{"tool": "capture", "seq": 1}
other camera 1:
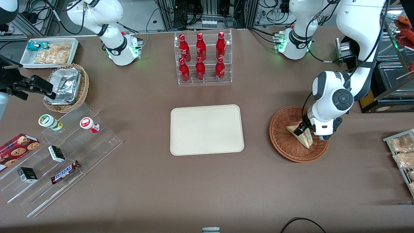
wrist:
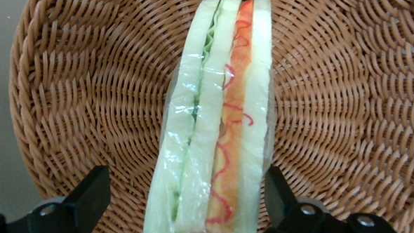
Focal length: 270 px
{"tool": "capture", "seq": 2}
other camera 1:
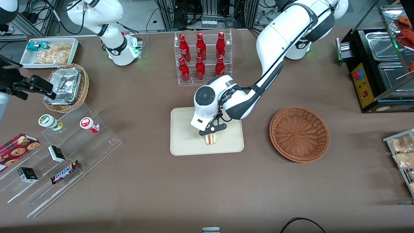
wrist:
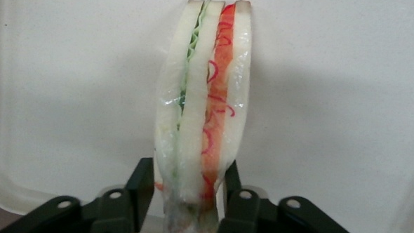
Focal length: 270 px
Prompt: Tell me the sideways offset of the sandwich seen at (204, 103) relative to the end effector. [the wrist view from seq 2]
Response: 0.9 centimeters right

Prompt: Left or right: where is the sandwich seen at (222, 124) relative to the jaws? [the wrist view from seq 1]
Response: right

